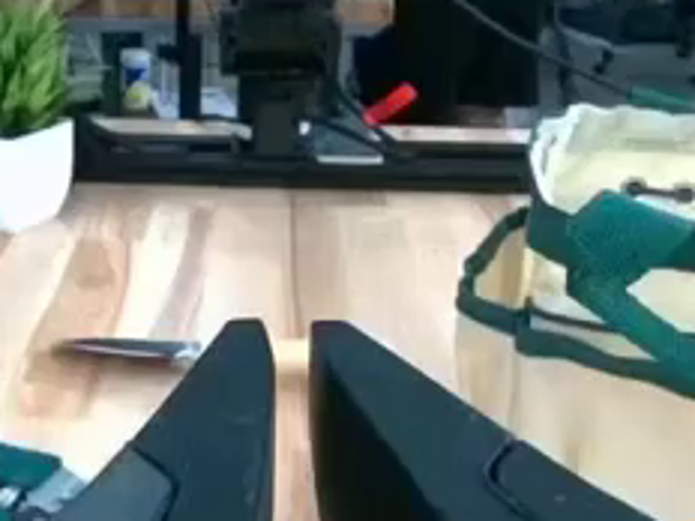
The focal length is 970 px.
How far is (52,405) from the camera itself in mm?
445

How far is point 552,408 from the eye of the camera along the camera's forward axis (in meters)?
0.34

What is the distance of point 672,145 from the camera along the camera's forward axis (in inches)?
14.89

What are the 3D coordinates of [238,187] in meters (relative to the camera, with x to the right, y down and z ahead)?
(-0.085, -0.057, 0.739)

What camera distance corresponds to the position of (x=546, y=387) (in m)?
0.34

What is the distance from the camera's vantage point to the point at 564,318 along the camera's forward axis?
12.98 inches

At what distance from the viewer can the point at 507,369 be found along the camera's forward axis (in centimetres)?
35.5

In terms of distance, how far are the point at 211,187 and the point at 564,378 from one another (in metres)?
0.45

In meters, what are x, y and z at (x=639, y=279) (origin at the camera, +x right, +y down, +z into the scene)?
(0.085, 0.005, 0.305)

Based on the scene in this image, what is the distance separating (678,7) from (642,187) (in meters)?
4.85

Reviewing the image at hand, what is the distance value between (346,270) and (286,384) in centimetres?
15.0

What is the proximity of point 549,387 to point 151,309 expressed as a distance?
0.885ft

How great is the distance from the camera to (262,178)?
0.74 metres

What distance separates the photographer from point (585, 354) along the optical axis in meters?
0.33

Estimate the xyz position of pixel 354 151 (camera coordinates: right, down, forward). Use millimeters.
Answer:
(3, -86, 763)

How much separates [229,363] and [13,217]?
582 mm

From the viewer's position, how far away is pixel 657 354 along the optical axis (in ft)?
1.00
